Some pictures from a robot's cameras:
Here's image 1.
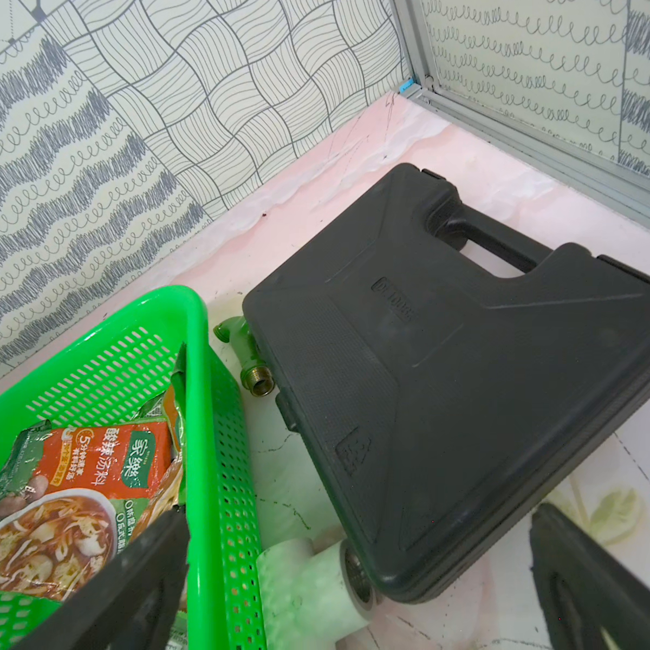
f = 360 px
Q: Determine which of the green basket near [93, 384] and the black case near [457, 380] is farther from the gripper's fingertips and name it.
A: the green basket
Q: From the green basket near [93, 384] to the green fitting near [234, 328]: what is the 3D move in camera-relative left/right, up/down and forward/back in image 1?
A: 0.116 m right; 0.046 m up; 0.032 m forward
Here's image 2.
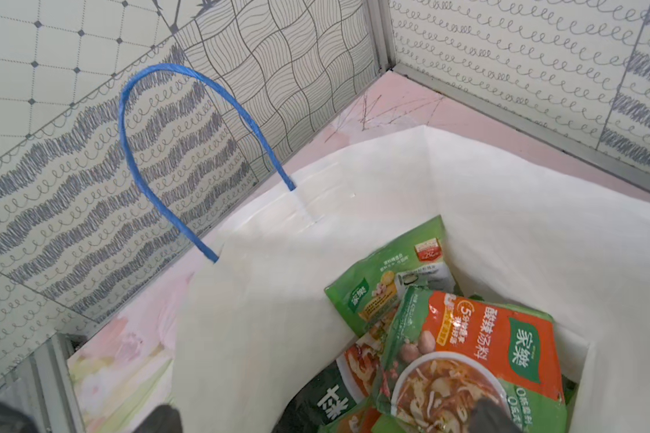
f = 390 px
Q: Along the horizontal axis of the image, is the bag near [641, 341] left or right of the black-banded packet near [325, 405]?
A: right
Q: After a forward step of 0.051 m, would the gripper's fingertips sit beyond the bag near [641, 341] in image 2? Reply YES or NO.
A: NO
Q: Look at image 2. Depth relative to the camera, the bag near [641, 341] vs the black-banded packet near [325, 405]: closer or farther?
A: closer
